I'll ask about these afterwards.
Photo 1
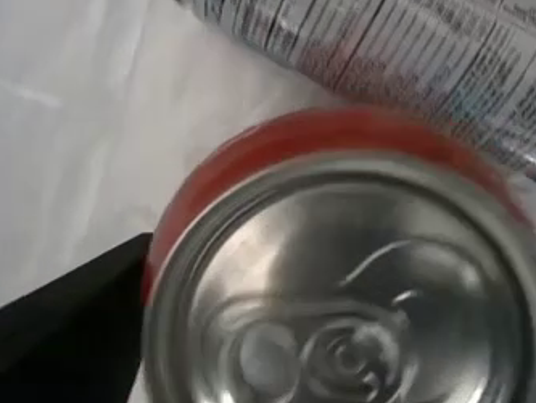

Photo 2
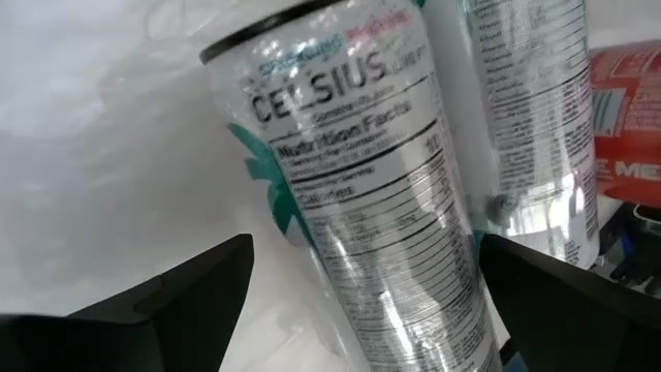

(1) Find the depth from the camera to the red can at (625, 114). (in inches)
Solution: 4.8 inches
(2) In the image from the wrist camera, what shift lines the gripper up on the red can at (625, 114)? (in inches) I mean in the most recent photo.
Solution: 3.8 inches right and 1.6 inches up
